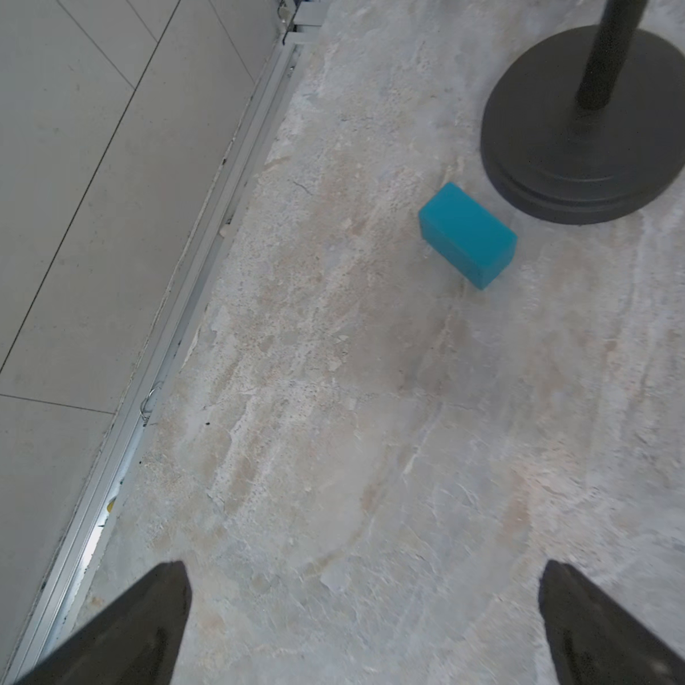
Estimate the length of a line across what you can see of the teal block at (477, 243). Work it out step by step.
Actual size ≈ 5.3 cm
Endpoints: (429, 200), (504, 268)
Size in the image = √((504 - 429)² + (268 - 200)²) = 101 px
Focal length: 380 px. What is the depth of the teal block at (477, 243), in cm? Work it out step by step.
Distance = focal length × actual size / size in the image = 380 × 5.3 / 101 = 19.9 cm
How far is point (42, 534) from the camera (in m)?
0.266
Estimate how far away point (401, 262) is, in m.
0.232
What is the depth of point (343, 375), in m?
0.225
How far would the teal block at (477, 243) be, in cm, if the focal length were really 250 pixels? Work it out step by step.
Distance = focal length × actual size / size in the image = 250 × 5.3 / 101 = 13.1 cm
